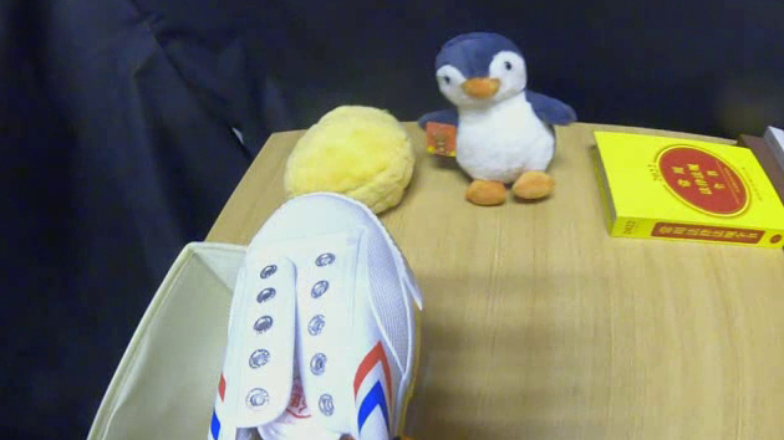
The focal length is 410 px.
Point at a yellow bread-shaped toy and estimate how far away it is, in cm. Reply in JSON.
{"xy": [351, 159], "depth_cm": 43.3}
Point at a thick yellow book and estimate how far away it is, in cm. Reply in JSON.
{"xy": [690, 190], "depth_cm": 37.3}
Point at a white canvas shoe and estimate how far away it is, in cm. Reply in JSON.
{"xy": [319, 361], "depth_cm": 14.4}
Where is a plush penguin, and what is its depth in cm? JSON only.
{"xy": [507, 116], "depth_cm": 40.5}
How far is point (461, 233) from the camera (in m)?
0.464
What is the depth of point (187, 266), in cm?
30.8
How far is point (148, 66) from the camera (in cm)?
68.4
